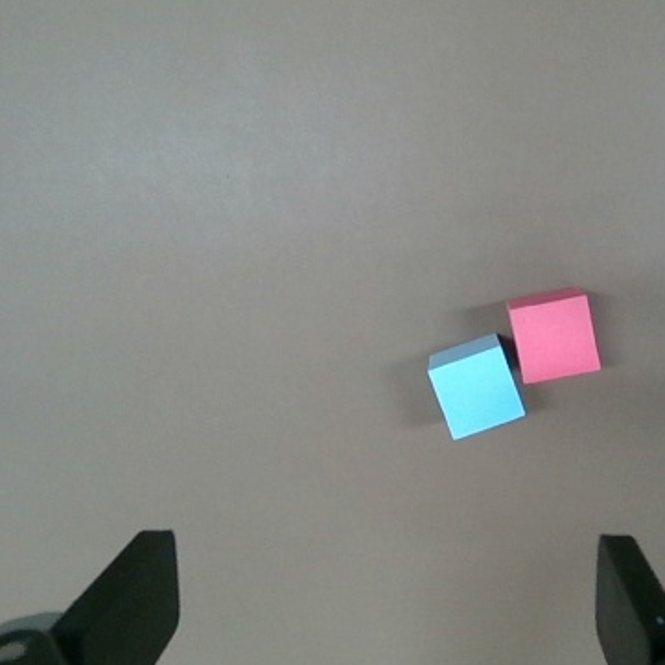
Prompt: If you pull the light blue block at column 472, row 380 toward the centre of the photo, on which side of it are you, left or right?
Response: left

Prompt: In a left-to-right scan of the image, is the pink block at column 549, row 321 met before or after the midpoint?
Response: after

